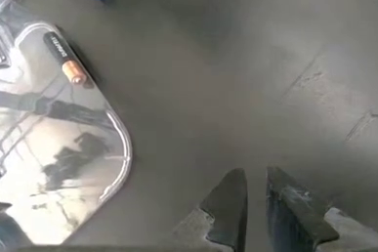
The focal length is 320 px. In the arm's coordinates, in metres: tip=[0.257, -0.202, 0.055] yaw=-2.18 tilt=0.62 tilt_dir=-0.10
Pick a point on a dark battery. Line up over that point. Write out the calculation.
Dark battery: at (64, 56)
Going straight down, the gripper lands at: (278, 181)
Error right in the picture: about -0.140 m
Error up in the picture: about 0.084 m
Picture right, in the arm's axes = (cos(yaw), sin(yaw)) = (cos(-2.18), sin(-2.18)) = (-0.572, -0.820)
Picture up, in the arm's axes = (-sin(yaw), cos(yaw)) = (0.820, -0.572)
Move = error right * picture right + error up * picture up = -0.140 * (-0.572, -0.820) + 0.084 * (0.820, -0.572) = (0.149, 0.067) m
Goal = tip + move = (0.257, -0.202) + (0.149, 0.067) = (0.406, -0.135) m
Distance to move = sqrt(0.149^2 + 0.067^2) = 0.163 m
Lined up before moving (within 0.02 m)? 0.163 >= 0.02, so no
